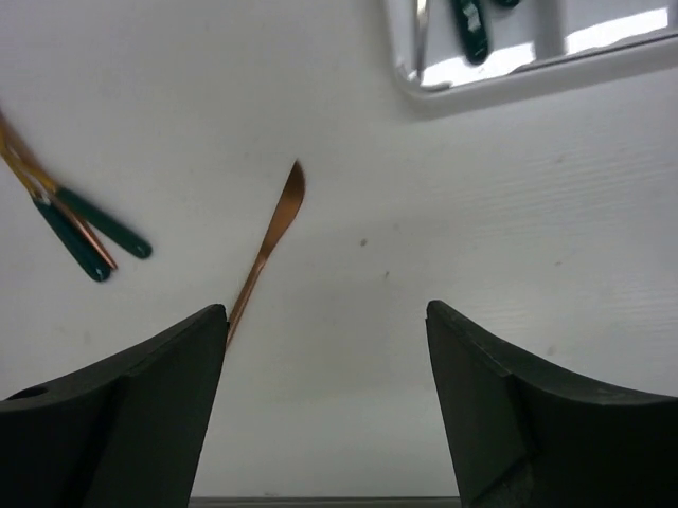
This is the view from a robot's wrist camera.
Of the spot at (554, 233) and the spot at (285, 276), which is a longer way from the camera?
[a] the spot at (285, 276)
[b] the spot at (554, 233)

a

Of the spot at (316, 146) and the spot at (290, 454), which is a longer way from the camera?
[a] the spot at (316, 146)
[b] the spot at (290, 454)

b

Of the spot at (41, 477) and the spot at (252, 194), which is a longer way from the camera?
[a] the spot at (41, 477)
[b] the spot at (252, 194)

b

How far is the spot at (52, 204) from me, looking through this camera?
[a] 8 cm
[b] 31 cm
[c] 15 cm

b

How far would I have to move to get from the spot at (285, 276) to the spot at (252, 194) in a straight line?
[a] 6 cm
[b] 13 cm

a

Tell me how far it is between the spot at (554, 233) and the spot at (290, 454).
[a] 26 cm
[b] 2 cm
[c] 12 cm
[d] 5 cm

a

